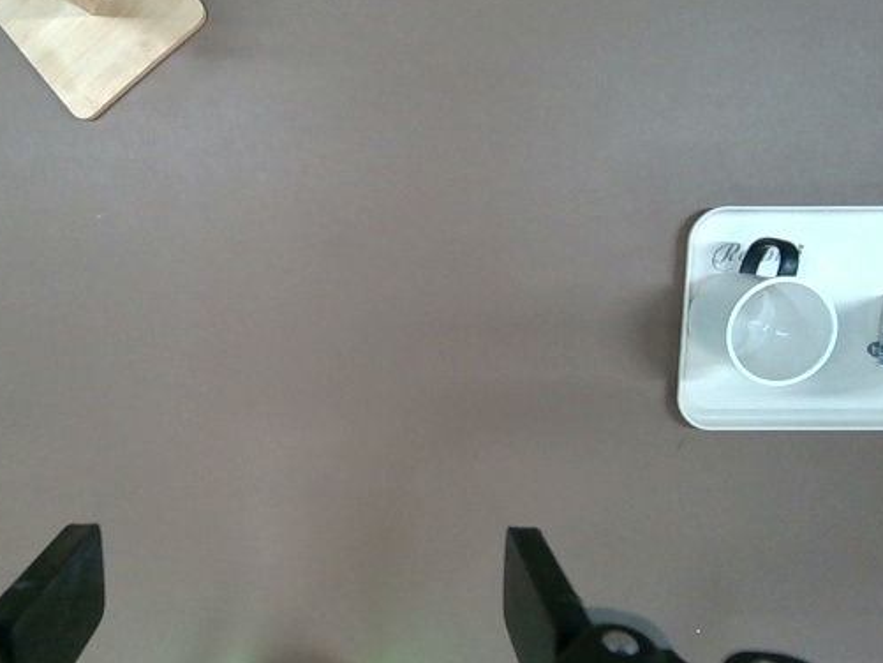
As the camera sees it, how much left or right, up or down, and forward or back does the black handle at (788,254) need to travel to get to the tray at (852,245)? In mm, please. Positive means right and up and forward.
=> +74, +10, +18
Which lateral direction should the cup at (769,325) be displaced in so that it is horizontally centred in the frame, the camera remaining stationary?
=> left
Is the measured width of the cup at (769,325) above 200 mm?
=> no
